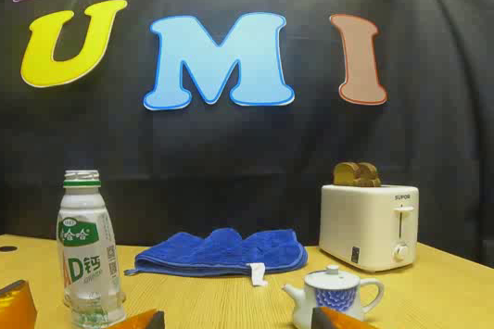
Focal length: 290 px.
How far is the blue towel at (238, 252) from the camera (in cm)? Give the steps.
Physical size ≈ 31.4 cm
Edges: (141, 252), (306, 252)
Apparent size = 306 - 141 = 165 px
Distance = focal length · physical size / apparent size = 290 · 31.4 / 165 = 55.2 cm
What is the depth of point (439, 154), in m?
0.634
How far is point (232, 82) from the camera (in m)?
0.674
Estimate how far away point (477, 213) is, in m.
0.537
